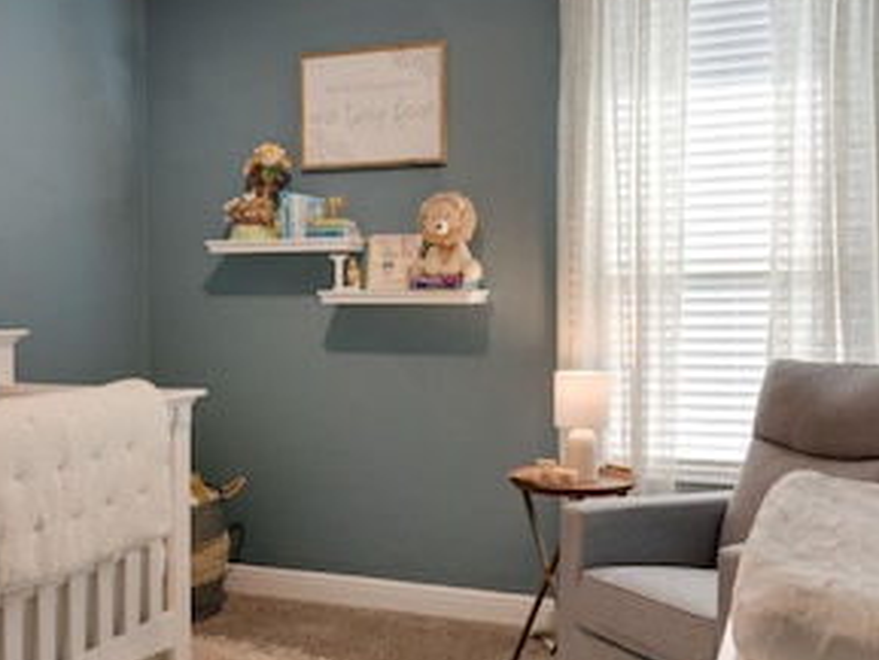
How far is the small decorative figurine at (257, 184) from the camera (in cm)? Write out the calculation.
Opposite edges: (269, 141), (246, 238)
True size: about 36.5 cm
Apparent size = sqrt((269 - 246)^2 + (238 - 141)^2) = 100 px
Focal length: about 980 px
Distance from the camera = focal length * true size / apparent size = 980 * 36.5 / 100 = 357.7 cm
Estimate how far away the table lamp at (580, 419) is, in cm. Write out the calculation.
Opposite edges: (580, 369), (580, 482)
True size: about 34.2 cm
Apparent size = 482 - 369 = 113 px
Distance from the camera = focal length * true size / apparent size = 980 * 34.2 / 113 = 296.6 cm
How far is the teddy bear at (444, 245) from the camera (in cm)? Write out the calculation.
Opposite edges: (448, 190), (448, 289)
True size: about 33.7 cm
Apparent size = 289 - 190 = 99 px
Distance from the camera = focal length * true size / apparent size = 980 * 33.7 / 99 = 333.6 cm
